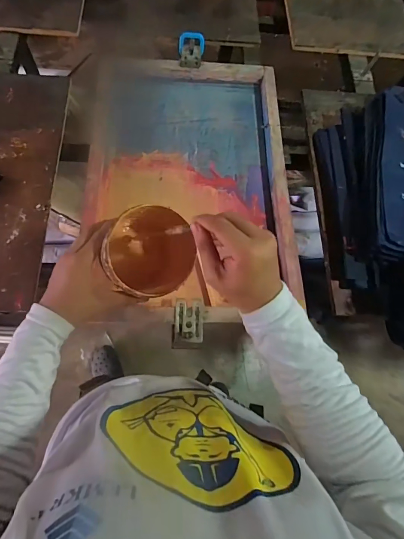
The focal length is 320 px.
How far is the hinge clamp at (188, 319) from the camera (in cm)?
60.9
